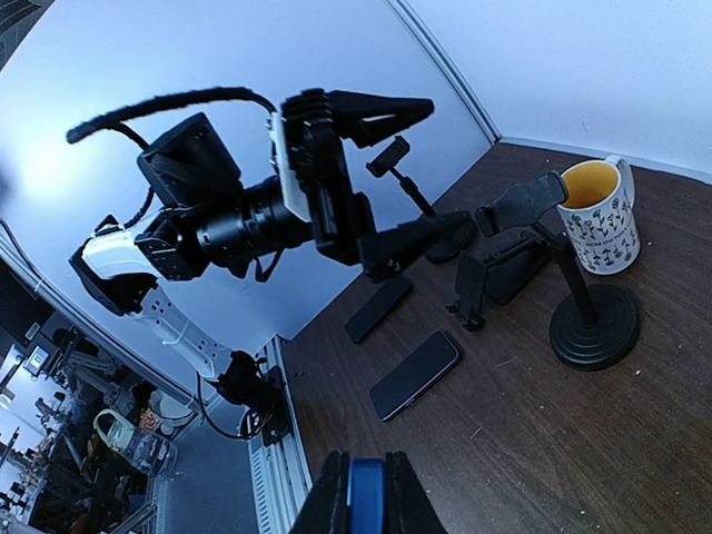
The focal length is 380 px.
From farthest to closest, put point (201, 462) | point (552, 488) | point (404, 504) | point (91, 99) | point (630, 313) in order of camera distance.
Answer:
point (201, 462) > point (91, 99) > point (630, 313) > point (552, 488) > point (404, 504)

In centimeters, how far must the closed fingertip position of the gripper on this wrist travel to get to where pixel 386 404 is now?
44.4

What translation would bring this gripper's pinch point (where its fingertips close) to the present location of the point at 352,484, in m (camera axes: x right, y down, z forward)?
(-0.004, -0.007, -0.020)

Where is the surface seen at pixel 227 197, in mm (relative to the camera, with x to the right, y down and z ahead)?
(-103, -51, 275)

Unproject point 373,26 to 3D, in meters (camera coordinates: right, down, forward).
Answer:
(0.025, -0.516, 0.707)

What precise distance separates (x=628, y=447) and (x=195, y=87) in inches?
34.45

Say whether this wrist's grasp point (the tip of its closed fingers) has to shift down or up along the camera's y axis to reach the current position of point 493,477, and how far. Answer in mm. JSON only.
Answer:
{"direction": "down", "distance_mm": 173}

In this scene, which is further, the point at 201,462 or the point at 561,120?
the point at 201,462

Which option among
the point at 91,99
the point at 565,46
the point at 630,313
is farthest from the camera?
the point at 91,99

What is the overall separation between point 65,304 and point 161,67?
0.572m

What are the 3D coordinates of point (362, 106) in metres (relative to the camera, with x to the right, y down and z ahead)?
(0.000, -0.115, 0.259)

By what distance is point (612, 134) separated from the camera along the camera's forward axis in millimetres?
514

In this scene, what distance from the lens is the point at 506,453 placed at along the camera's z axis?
1.158 feet

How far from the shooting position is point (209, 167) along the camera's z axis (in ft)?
0.822

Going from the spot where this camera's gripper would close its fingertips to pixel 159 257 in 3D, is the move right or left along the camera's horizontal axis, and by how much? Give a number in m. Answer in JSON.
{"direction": "left", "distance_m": 0.186}

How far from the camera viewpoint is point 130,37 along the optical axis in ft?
1.857

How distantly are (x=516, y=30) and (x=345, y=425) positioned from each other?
0.707 meters

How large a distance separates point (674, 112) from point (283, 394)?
0.816m

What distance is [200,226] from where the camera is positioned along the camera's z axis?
28.2 cm

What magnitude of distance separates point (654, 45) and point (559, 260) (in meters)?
0.331

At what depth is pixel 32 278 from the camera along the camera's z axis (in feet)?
2.104

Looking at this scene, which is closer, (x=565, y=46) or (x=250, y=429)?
(x=565, y=46)

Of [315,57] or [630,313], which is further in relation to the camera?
[315,57]

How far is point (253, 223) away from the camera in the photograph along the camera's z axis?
27.2cm

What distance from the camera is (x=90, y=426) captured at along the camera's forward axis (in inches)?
108.26

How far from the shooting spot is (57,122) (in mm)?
572

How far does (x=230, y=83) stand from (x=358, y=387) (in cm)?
62.1
